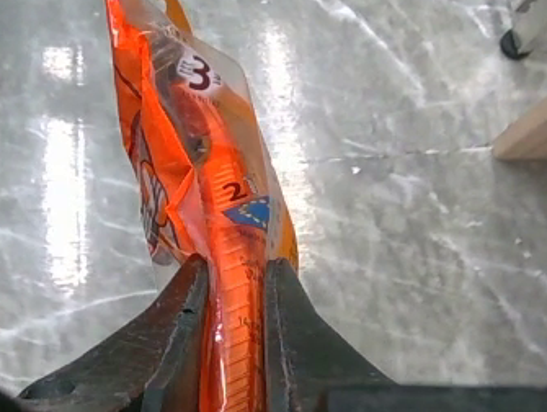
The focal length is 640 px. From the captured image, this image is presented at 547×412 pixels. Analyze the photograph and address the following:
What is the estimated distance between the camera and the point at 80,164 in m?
0.435

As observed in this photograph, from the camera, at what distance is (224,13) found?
0.467m

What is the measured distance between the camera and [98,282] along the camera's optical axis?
418mm

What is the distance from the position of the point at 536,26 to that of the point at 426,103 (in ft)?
0.291

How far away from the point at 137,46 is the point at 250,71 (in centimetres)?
30.4

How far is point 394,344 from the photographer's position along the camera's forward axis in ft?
1.382

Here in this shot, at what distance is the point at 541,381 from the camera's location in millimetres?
422

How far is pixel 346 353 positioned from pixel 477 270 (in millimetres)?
370

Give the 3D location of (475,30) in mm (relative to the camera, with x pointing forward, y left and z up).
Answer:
(477, -151, 131)

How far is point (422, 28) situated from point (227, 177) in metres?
0.371

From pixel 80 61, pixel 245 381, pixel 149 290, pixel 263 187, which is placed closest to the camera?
pixel 245 381

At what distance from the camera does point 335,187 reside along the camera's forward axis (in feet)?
1.453

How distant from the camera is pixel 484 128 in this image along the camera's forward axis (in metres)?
0.460

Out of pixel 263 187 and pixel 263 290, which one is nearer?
pixel 263 290

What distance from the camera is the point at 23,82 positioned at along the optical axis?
17.58 inches

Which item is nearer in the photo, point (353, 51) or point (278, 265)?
point (278, 265)

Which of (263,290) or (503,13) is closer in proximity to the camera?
(263,290)

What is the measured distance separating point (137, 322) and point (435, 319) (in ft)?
1.161

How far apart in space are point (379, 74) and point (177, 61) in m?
0.323

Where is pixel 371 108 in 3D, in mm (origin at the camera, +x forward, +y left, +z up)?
(457, -70, 69)

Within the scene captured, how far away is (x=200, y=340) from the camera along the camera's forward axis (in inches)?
4.24

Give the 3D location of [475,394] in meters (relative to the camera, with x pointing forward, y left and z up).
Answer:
(0.034, -0.011, -0.010)

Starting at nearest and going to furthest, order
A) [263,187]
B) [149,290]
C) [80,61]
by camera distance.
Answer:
[263,187], [149,290], [80,61]
